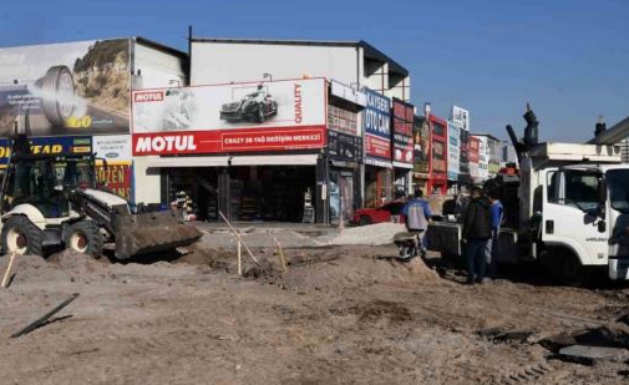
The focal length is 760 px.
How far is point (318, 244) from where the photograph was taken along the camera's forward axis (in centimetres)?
2310

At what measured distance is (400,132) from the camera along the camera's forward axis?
45714 mm

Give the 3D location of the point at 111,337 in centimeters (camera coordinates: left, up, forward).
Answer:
(229, -163, 883)

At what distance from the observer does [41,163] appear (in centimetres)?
1803

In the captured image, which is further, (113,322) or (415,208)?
(415,208)

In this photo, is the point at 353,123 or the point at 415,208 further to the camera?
the point at 353,123

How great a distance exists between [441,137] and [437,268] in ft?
138

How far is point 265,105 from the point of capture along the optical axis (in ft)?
117

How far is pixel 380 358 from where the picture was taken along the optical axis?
753cm

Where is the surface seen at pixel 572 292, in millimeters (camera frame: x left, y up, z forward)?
(-4153, -1607, 12114)

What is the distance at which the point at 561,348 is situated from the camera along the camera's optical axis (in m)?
7.52

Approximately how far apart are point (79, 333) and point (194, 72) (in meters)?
38.8

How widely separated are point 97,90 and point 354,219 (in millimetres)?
16818

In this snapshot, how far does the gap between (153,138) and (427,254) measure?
2445cm

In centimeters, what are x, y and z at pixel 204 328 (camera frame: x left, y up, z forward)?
(130, -162, 923)

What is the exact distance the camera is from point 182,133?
1496 inches

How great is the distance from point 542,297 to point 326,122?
23757 millimetres

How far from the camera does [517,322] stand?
9.39 meters

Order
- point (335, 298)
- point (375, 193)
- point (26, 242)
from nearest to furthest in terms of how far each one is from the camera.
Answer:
1. point (335, 298)
2. point (26, 242)
3. point (375, 193)

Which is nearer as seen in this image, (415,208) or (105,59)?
(415,208)

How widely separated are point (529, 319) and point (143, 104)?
1278 inches

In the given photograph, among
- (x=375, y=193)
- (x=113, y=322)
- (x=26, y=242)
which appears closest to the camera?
(x=113, y=322)

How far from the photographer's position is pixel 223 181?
122 feet
